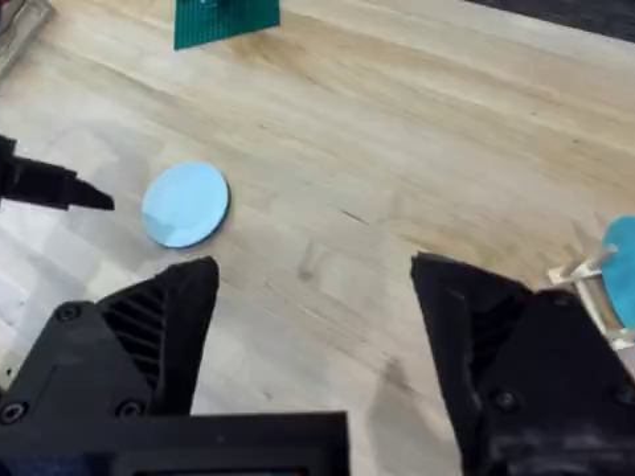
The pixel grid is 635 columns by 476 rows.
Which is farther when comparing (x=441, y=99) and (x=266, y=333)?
(x=441, y=99)

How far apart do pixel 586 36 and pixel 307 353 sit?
1.555 ft

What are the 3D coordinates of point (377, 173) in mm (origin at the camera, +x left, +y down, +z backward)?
(-69, -74, -554)

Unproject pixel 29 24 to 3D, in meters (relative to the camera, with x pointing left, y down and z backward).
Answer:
(0.469, -0.349, -0.777)

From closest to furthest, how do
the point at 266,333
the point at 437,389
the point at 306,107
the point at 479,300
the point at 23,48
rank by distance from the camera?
the point at 479,300 < the point at 437,389 < the point at 266,333 < the point at 306,107 < the point at 23,48

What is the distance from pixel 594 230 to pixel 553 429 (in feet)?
1.459

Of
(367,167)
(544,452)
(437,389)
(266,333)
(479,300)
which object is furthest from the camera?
(367,167)

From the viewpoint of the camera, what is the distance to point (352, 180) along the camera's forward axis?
55.8cm

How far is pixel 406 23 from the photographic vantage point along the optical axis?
61.5 cm

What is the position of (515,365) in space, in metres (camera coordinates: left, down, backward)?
(-0.045, 0.029, -0.112)

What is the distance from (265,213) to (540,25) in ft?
1.287

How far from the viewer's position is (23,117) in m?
0.726

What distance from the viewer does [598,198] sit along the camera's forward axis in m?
0.486

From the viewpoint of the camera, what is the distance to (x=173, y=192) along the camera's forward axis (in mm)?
608

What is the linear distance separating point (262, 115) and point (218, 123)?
0.061 meters

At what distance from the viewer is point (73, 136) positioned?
0.688m

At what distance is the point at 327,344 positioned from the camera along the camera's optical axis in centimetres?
50.2

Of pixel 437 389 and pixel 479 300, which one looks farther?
pixel 437 389

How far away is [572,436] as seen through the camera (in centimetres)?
9.5

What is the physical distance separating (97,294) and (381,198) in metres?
0.362

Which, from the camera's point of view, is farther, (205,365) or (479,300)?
(205,365)

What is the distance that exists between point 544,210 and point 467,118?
0.445 feet

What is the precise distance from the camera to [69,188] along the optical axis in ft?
1.454
